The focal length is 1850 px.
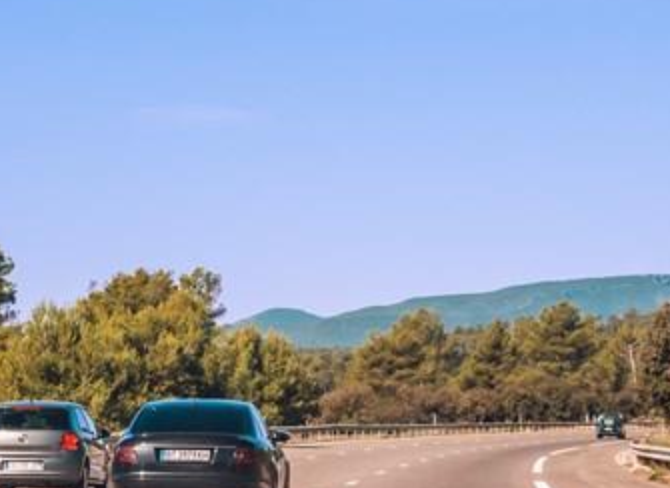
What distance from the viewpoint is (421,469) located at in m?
45.7

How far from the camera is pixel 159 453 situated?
20.0 m

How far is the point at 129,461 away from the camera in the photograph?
65.7 feet

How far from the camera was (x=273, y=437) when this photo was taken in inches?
854

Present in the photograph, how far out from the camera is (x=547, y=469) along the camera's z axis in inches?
1868

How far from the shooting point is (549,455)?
63938 millimetres

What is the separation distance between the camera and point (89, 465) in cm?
2760
